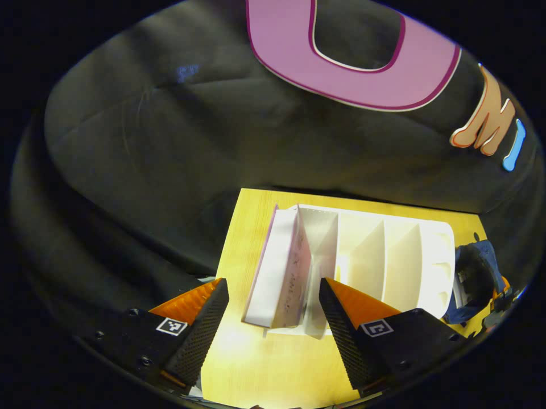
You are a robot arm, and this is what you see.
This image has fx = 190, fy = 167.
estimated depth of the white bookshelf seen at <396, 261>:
32.4 cm
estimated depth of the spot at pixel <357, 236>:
32.5 cm
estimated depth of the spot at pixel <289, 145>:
31.3 cm
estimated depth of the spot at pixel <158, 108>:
18.4 cm
